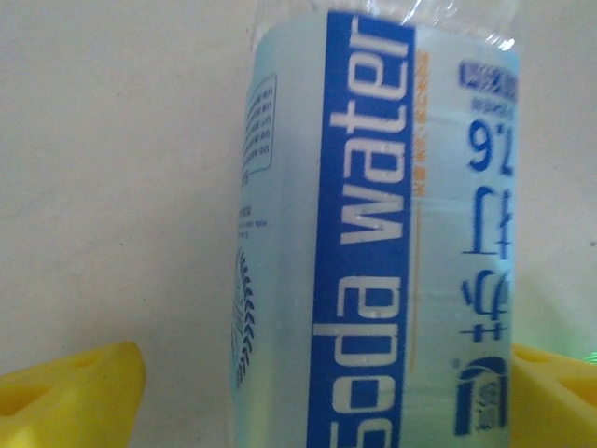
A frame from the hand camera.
- what is distance of the spot at pixel (x=384, y=177) to the camera
Tell me briefly.
- 2.4 inches.
- what is distance of the spot at pixel (x=61, y=325) to the camera
Tell me briefly.
- Somewhere near 3.9 inches.
- Is the spot at pixel (x=530, y=79) out past 10 inches from the camera?
- No
- How far does the camera sit from the spot at pixel (x=36, y=133)? Tell me briefly.
- Maybe 3.9 inches.
- What's the depth to the spot at pixel (x=44, y=245)? Tell me briefly.
- Maybe 3.8 inches.
- Quick one: depth of the spot at pixel (x=140, y=70)? Tell me briefly.
- Somewhere near 4.1 inches.
- Can you tell if the spot at pixel (x=198, y=213) is more than 9.6 inches away from the camera?
- No
- Distance from the spot at pixel (x=36, y=133) to the spot at pixel (x=198, y=213)? Tell me briefly.
- About 1.9 inches apart.
